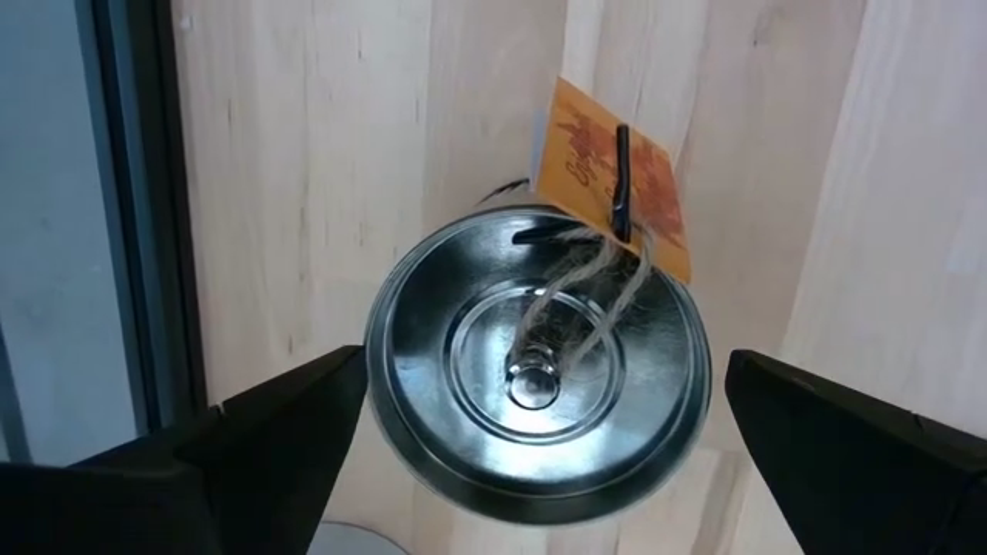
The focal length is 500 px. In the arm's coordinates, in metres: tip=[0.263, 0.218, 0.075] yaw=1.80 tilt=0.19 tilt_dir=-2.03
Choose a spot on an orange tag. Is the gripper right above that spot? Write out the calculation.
Orange tag: at (577, 171)
Going straight down, the gripper lands at: (544, 369)
Offset right in the picture ~ 0.006 m
Offset up in the picture ~ 0.042 m
Picture right, in the arm's axes = (cos(yaw), sin(yaw)) = (cos(1.80), sin(1.80)) = (-0.227, 0.974)
Picture up, in the arm's axes = (-sin(yaw), cos(yaw)) = (-0.974, -0.227)
Move = offset right * picture right + offset up * picture up = 0.006 * (-0.227, 0.974) + 0.042 * (-0.974, -0.227) = (-0.042, -0.004) m
New position = tip + move = (0.263, 0.218) + (-0.042, -0.004) = (0.221, 0.214) m
Distance to move = sqrt((-0.042)**2 + (-0.004)**2) = 0.042 m
Lined up (within 0.02 m)? 0.042 >= 0.02, so no
